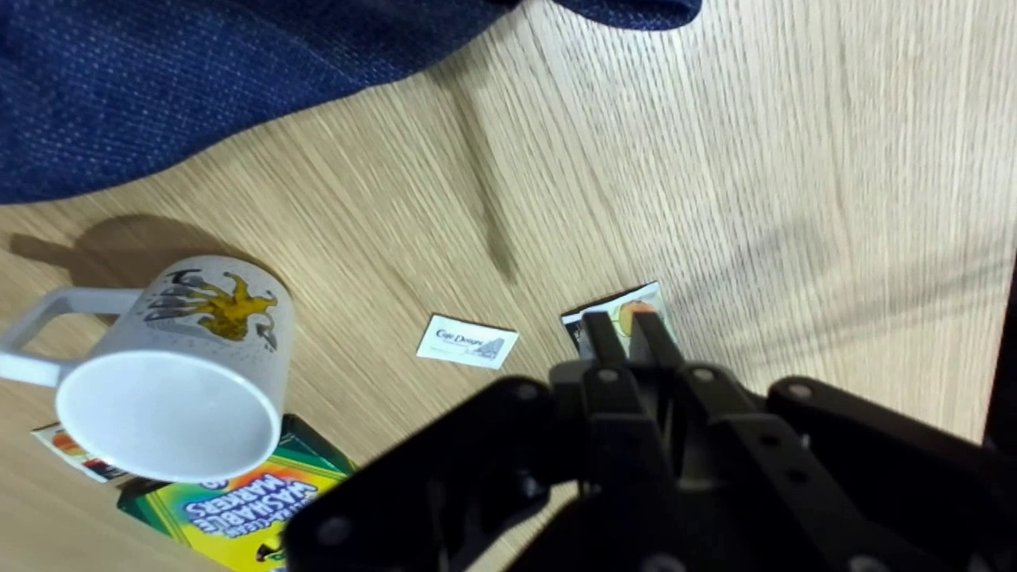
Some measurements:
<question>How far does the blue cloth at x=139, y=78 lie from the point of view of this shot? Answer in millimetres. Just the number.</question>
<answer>233</answer>
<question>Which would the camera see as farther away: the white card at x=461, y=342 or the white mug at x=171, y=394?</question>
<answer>white card</answer>
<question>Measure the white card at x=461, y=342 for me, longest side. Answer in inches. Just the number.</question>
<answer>2.2</answer>
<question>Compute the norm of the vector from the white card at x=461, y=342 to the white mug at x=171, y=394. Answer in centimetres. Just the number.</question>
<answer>16.7</answer>
